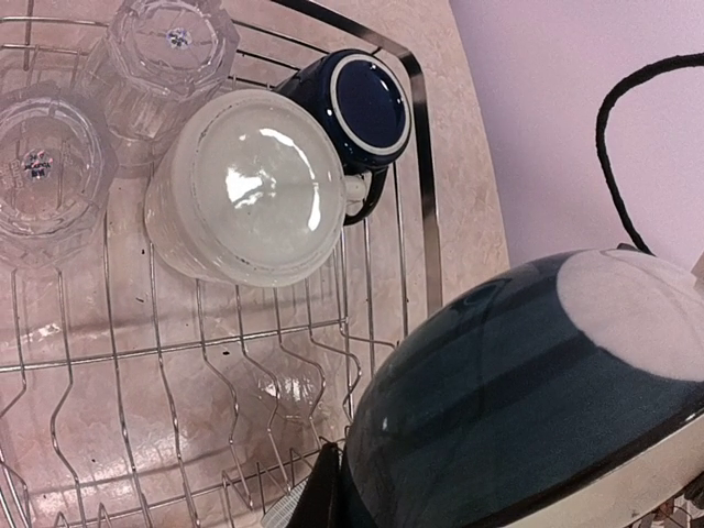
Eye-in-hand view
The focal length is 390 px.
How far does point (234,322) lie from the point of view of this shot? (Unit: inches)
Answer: 11.1 inches
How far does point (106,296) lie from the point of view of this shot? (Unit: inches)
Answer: 8.5 inches
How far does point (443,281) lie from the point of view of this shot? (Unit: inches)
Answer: 19.0 inches
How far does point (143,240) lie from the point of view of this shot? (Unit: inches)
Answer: 9.3 inches
